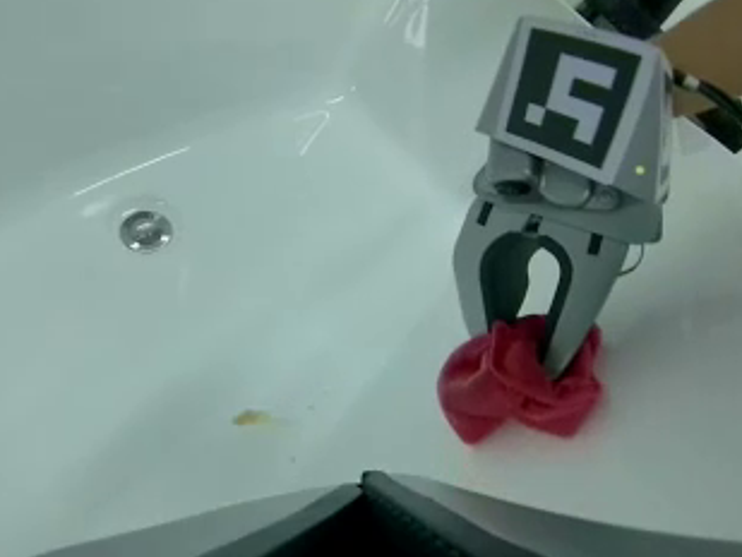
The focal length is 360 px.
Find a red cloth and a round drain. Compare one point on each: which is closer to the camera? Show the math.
Red cloth: at (493, 380), depth ≈ 19.7 cm
Round drain: at (142, 231), depth ≈ 42.5 cm
Compare the depths: 19.7 < 42.5
Answer: red cloth
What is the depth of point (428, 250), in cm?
58.3
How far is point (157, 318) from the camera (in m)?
0.387
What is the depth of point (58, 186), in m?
0.374
